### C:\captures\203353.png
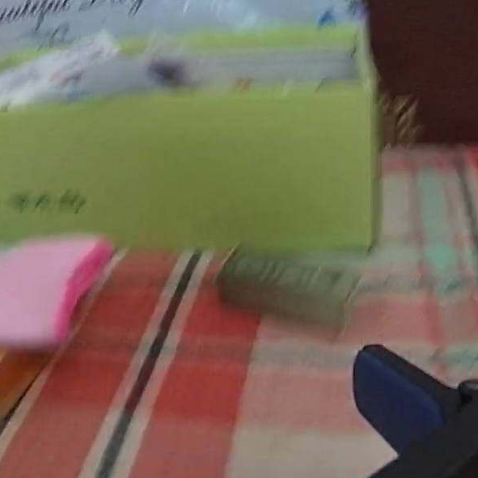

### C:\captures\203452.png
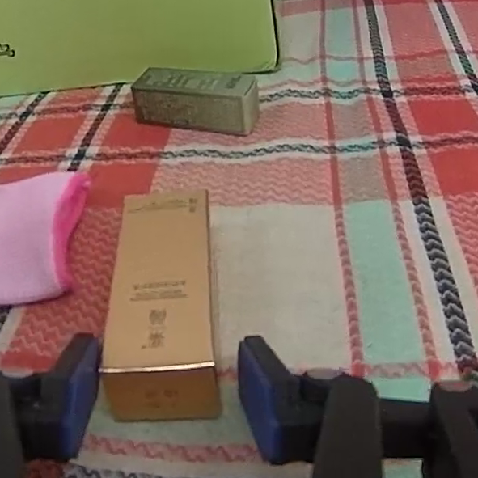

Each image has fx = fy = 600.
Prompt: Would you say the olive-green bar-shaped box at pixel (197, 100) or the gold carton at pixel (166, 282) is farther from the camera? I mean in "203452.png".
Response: olive-green bar-shaped box

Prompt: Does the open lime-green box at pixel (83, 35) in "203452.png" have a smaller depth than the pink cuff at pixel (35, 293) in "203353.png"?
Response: No.

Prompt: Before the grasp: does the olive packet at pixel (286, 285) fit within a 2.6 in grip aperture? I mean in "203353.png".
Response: Yes.

